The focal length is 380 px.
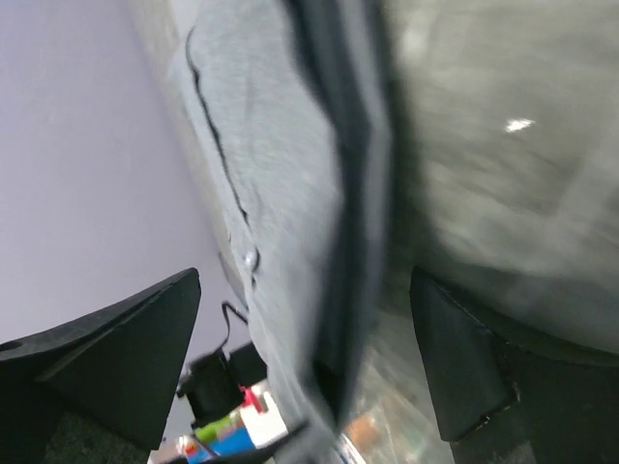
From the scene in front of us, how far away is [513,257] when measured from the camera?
0.337 feet

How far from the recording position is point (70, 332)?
84 mm

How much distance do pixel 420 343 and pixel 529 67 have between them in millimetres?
92

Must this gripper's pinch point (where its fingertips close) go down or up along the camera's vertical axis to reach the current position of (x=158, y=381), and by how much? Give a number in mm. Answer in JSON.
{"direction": "down", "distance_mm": 26}

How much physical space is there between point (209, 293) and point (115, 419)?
30.37 inches

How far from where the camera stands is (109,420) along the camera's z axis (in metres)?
0.09

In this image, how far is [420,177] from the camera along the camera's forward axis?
12.4cm

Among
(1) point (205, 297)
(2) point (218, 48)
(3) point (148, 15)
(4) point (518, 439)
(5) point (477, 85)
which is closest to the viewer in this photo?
(4) point (518, 439)

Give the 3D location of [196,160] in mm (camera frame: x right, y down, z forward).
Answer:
(-184, -106, 581)

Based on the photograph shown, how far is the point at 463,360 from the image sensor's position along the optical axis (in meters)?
0.09

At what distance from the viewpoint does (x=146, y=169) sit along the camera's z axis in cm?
69.0

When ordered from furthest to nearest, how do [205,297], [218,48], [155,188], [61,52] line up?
[205,297], [155,188], [61,52], [218,48]

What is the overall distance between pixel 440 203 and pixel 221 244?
2.026 feet

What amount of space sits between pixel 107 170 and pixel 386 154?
0.67m

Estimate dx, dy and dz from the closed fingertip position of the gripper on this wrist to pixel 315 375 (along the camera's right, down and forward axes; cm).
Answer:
(0.5, 3.8, -0.1)

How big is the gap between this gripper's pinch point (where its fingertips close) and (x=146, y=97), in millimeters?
633

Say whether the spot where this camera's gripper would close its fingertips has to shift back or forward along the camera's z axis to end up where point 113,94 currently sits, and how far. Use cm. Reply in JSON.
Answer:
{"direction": "forward", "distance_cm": 48.1}

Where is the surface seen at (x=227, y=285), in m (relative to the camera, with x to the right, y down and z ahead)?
(-0.198, 0.123, 0.844)

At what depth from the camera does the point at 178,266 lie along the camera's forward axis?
30.59 inches

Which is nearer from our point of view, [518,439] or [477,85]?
[518,439]

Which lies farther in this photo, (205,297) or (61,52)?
(205,297)

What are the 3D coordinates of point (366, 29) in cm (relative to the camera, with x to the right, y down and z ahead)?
(1.5, -6.0, 11.2)

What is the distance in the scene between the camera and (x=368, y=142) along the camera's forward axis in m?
0.12

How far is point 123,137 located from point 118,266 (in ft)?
0.80

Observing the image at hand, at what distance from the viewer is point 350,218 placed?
5.10 inches

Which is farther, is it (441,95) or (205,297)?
(205,297)

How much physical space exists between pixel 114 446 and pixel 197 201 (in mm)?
697
